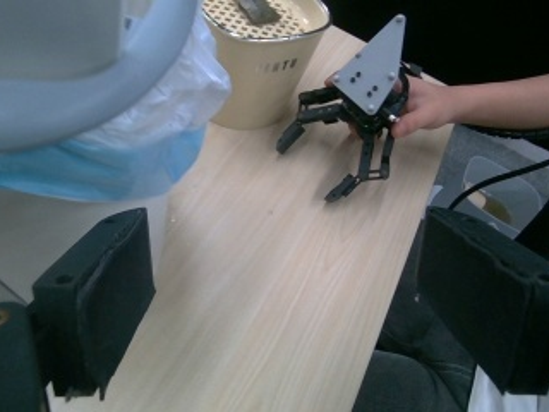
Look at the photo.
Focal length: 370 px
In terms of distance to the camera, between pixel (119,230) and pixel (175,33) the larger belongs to pixel (175,33).
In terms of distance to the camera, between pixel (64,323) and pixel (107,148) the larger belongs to pixel (107,148).
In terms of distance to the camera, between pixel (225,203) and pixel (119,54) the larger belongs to pixel (225,203).
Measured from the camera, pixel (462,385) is 41.6 centimeters away.
